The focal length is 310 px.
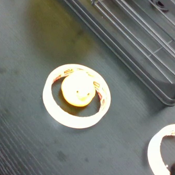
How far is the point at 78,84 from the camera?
17.00 inches

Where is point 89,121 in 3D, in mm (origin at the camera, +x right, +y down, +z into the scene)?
(3, 46, 425)

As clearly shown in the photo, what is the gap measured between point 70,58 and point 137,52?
0.369ft

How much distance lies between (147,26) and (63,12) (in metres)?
0.147

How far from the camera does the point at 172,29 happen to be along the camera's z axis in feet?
1.955

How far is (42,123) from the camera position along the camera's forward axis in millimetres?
414

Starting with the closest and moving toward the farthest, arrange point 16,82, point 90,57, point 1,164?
point 1,164 < point 16,82 < point 90,57

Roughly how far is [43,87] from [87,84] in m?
0.063

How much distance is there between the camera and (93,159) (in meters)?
0.412

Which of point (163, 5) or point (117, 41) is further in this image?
point (163, 5)

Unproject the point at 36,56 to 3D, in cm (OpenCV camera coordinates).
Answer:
(-7.6, -4.6, 46.7)

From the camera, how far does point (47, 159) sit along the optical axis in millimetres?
391

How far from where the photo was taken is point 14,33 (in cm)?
47.5

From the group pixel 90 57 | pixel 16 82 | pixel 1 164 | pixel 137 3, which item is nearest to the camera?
pixel 1 164

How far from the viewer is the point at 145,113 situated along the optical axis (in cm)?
48.2

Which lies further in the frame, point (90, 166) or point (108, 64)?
point (108, 64)

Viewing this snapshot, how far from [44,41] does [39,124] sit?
143 millimetres

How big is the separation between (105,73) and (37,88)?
117 mm

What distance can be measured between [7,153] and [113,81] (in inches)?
7.91

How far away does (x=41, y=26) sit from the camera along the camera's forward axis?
0.501 metres

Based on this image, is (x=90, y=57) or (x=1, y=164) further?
(x=90, y=57)

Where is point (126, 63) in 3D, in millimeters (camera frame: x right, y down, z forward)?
(64, -39, 519)

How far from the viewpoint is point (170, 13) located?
618 millimetres
